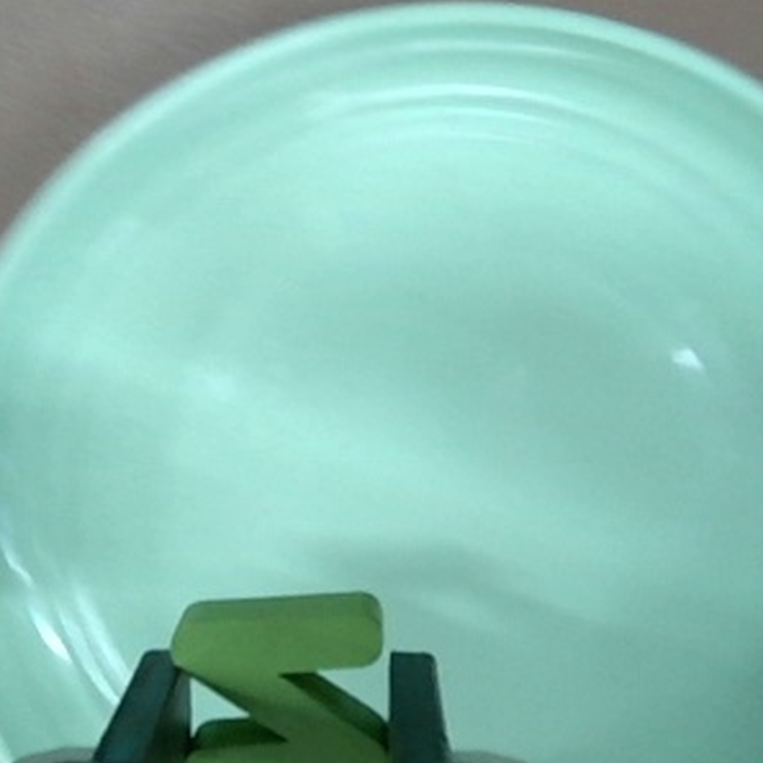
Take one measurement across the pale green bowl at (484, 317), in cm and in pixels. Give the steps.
True size ≈ 13.3 cm
Edges: (441, 662), (541, 9)
Size in the image = √((541 - 441)² + (662 - 9)²) = 661 px
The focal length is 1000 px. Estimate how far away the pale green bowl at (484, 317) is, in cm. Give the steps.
Depth = focal length · true size / size in the image = 1000 · 13.3 / 661 = 20.1 cm
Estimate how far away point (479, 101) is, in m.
0.184
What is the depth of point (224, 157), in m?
0.186
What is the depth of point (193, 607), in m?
0.154
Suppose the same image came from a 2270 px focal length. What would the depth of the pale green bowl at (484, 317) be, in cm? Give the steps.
Depth = focal length · true size / size in the image = 2270 · 13.3 / 661 = 45.7 cm
